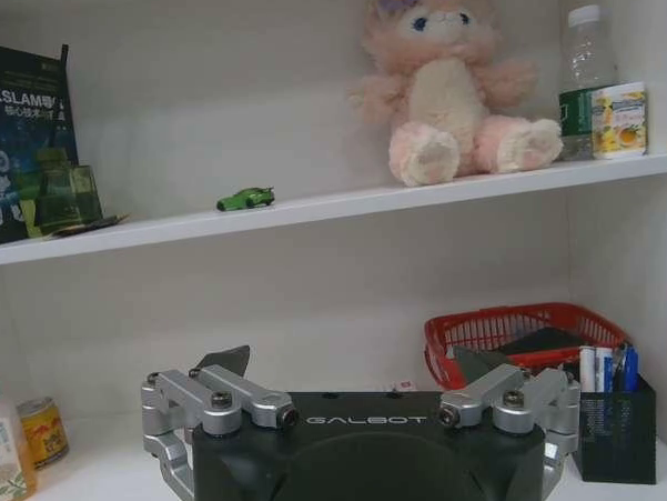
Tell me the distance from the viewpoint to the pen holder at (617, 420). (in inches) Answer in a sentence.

I'd estimate 18.4 in.

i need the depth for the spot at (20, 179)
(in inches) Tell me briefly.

Maybe 23.4 in.

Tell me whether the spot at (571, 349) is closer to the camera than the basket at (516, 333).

Yes

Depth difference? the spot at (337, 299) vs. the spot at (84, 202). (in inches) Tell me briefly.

Roughly 5.4 in.

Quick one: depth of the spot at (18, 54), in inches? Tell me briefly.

Looks like 23.8 in.

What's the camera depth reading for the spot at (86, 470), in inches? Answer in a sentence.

The depth is 25.1 in.

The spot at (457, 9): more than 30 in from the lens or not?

No

